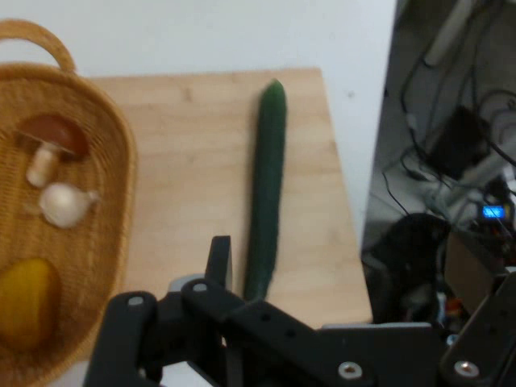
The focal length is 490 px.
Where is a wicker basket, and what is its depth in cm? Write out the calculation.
Position in the image: (86, 253)
Opposite edges: (68, 52), (68, 367)
Apparent size = 367 - 52 = 315 px
Actual size ~ 32.8 cm
Depth = focal length * actual size / apparent size = 490 * 32.8 / 315 = 51.0 cm
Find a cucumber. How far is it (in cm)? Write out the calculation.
Position in the image: (269, 151)
Opposite edges: (252, 189), (280, 191)
Apparent size = sqrt((280 - 252)**2 + (191 - 189)**2) = 28 px
Actual size ~ 3.3 cm
Depth = focal length * actual size / apparent size = 490 * 3.3 / 28 = 57.8 cm
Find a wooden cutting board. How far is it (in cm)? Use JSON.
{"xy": [192, 122], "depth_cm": 63.0}
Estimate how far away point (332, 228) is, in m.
0.60
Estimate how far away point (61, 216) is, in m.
0.52
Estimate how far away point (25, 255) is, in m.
0.54
